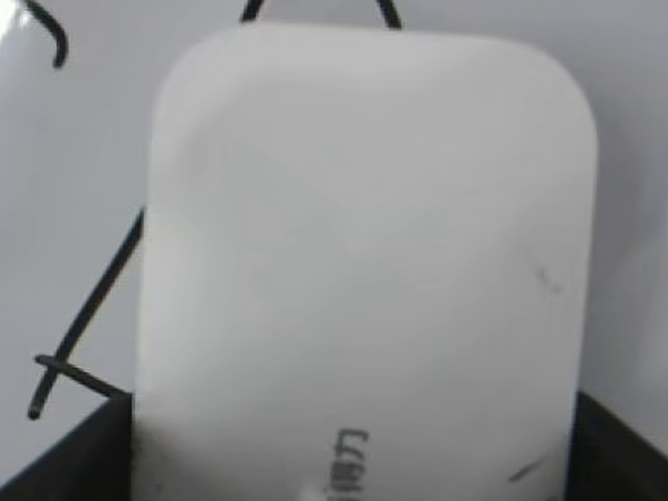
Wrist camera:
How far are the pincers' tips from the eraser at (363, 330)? roughly 2.8 cm
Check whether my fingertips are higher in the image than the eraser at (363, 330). no
